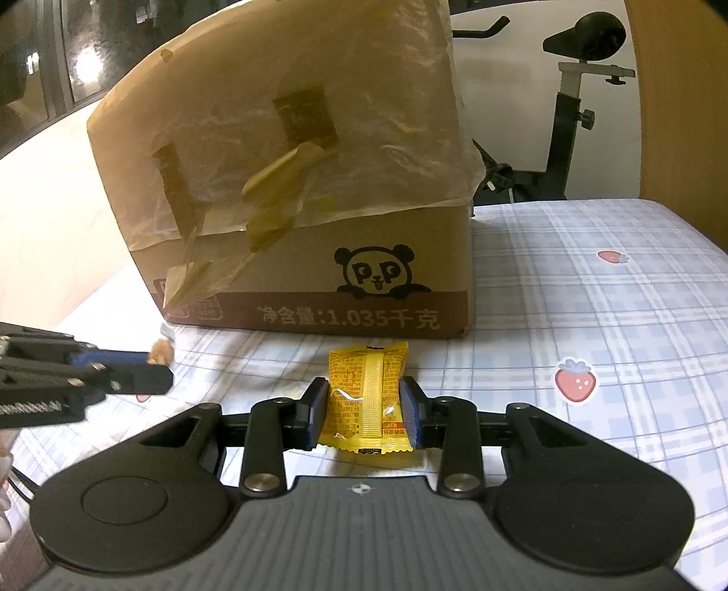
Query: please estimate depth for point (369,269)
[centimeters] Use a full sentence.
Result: Relative to the camera, point (369,269) sits at a depth of 19.3 centimeters.
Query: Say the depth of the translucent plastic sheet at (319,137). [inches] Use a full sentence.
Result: The translucent plastic sheet at (319,137) sits 6.0 inches from the camera.
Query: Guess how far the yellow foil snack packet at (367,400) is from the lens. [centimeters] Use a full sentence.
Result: In camera coordinates, the yellow foil snack packet at (367,400) has a depth of 12.8 centimeters.
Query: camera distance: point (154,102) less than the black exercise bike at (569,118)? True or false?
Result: True.
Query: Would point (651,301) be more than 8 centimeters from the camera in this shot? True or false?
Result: True.
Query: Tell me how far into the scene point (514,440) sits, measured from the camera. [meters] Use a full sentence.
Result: Seen from the camera, point (514,440) lies at a depth of 0.075 meters.
